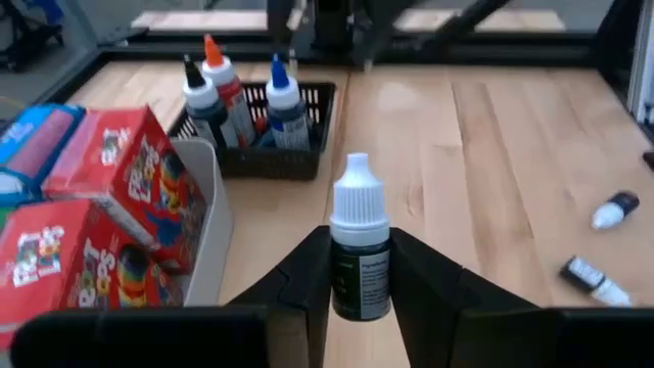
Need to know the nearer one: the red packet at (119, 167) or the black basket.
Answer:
the red packet
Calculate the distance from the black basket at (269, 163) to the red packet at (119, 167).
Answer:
approx. 13.8 centimeters
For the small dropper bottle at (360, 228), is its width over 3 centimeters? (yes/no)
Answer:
no
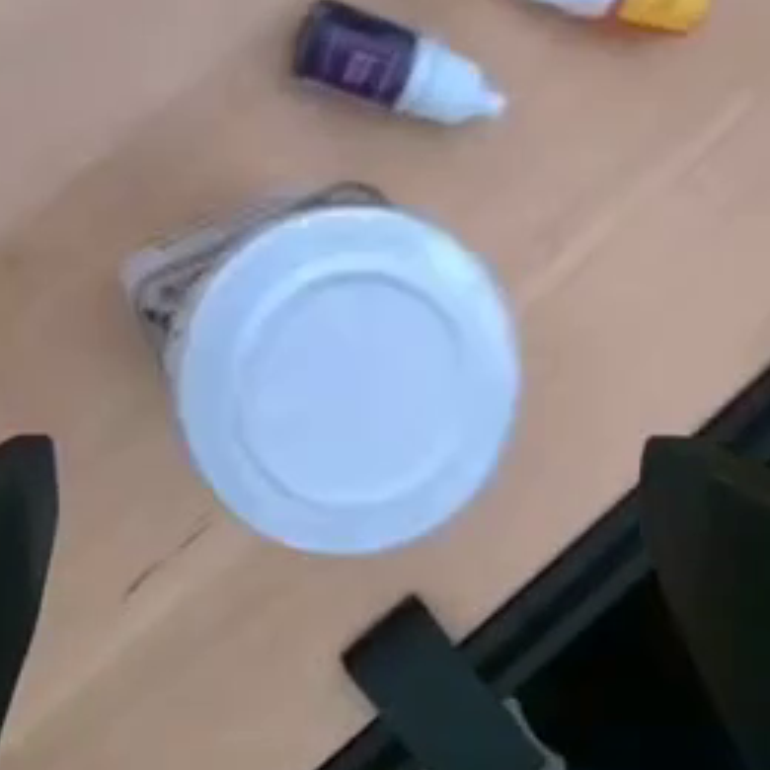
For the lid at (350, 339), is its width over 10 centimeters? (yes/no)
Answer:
no
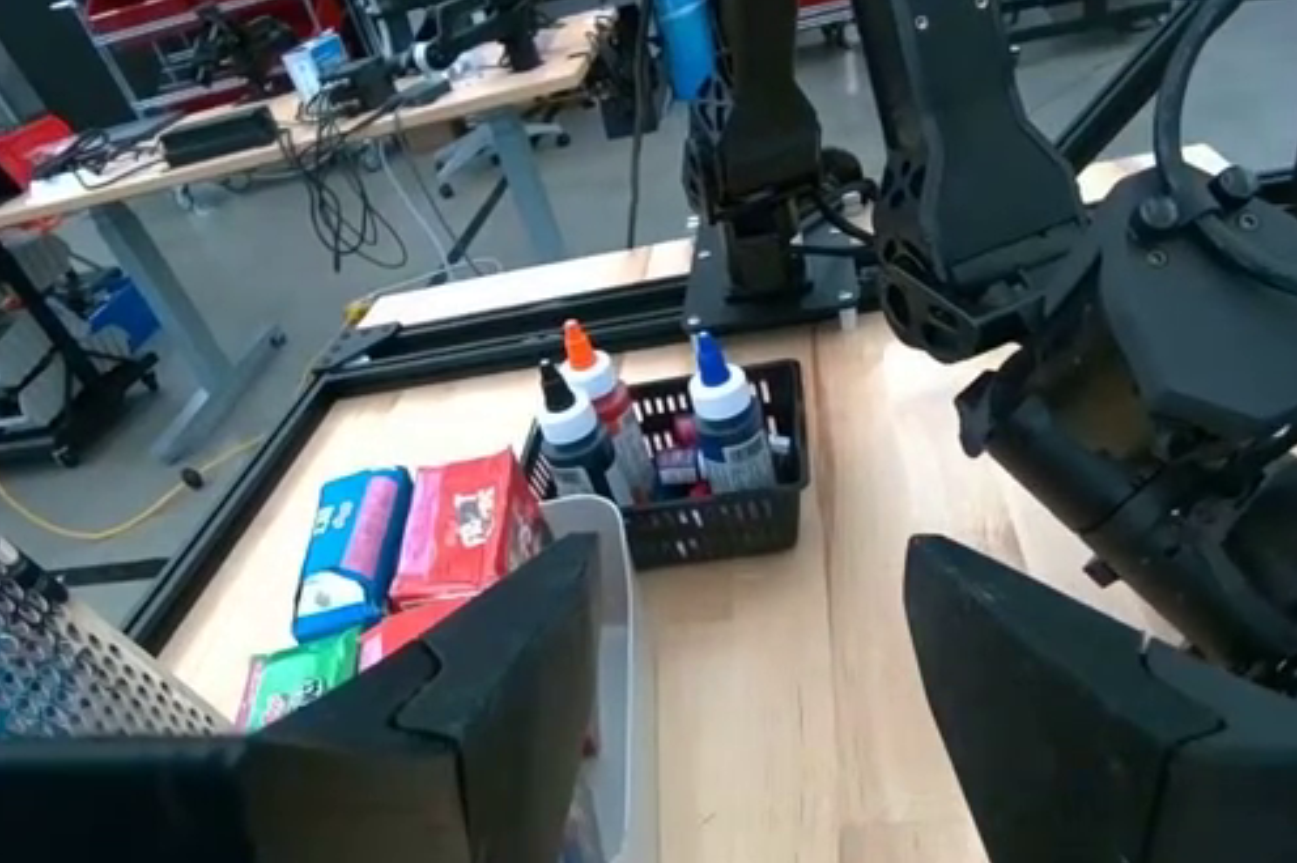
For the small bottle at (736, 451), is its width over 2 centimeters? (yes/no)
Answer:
yes
